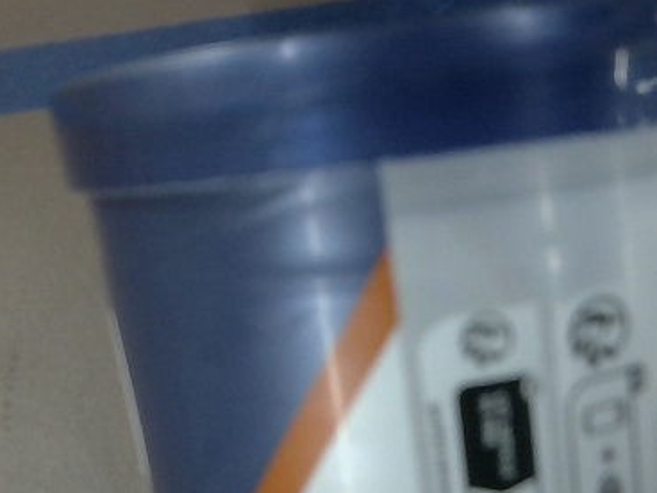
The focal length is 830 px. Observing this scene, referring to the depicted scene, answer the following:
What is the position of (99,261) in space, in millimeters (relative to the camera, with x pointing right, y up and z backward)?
(-39, -3, -145)

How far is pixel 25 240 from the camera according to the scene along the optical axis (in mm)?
145

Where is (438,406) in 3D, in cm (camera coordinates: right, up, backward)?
(0.9, -1.3, -6.7)

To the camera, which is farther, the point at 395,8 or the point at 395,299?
the point at 395,8

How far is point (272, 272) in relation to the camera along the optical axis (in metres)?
0.068

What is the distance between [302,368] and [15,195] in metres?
0.092

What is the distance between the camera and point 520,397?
6.7 cm

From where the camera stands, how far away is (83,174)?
0.078m

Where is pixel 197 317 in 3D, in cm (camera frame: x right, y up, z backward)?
(-1.1, -0.6, -7.3)

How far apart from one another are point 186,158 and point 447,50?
0.074 feet

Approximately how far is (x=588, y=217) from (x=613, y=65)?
1.3 centimetres

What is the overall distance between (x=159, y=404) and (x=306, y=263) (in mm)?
24

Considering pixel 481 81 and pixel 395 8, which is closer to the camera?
pixel 481 81

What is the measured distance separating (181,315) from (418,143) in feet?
0.087

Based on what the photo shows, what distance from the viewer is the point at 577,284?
0.217 feet

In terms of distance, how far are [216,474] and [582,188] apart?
0.041m

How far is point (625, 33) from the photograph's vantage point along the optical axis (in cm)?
7.3

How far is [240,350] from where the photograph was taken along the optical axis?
0.071 m

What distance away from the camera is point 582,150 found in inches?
2.59

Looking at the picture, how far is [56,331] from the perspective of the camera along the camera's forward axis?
147 mm

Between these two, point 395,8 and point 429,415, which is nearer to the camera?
point 429,415
